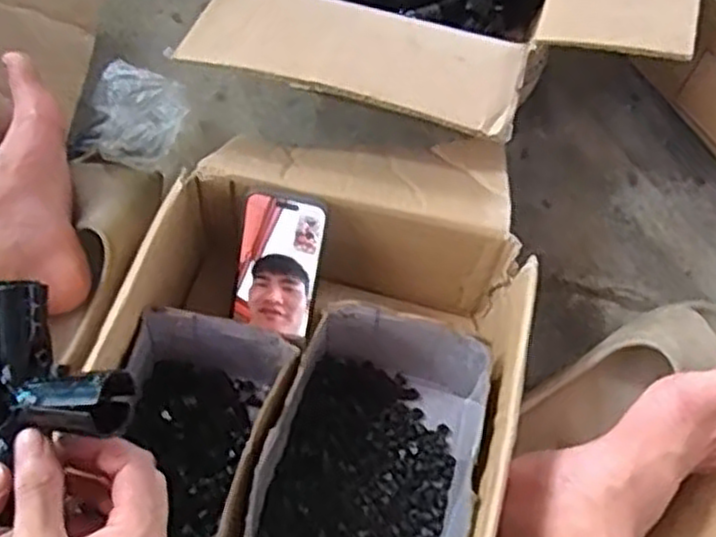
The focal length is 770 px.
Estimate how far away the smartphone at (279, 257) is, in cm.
65.6
